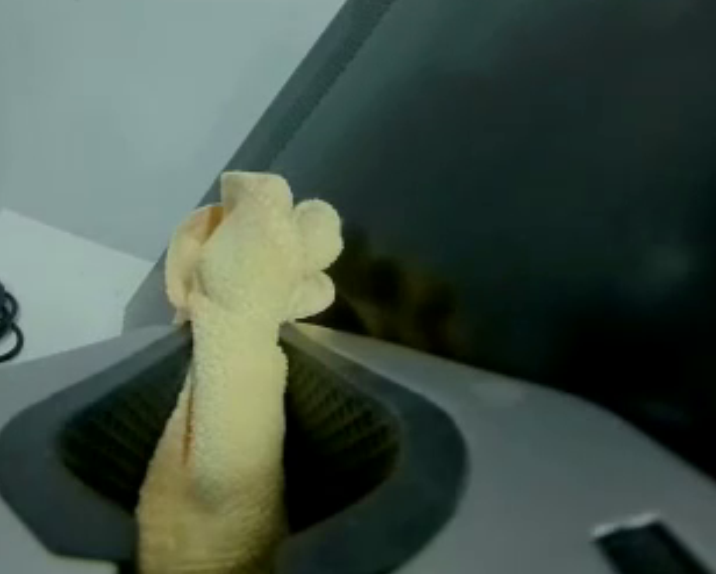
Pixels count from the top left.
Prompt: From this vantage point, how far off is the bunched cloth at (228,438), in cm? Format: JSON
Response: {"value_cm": 10}

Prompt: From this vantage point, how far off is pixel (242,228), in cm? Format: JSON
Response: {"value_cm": 10}

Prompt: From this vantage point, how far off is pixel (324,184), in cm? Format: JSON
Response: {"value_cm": 16}

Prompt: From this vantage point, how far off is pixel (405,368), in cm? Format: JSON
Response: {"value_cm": 9}

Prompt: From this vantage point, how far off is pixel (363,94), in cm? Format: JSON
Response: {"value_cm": 16}

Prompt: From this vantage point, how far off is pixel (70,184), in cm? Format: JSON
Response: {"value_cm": 38}

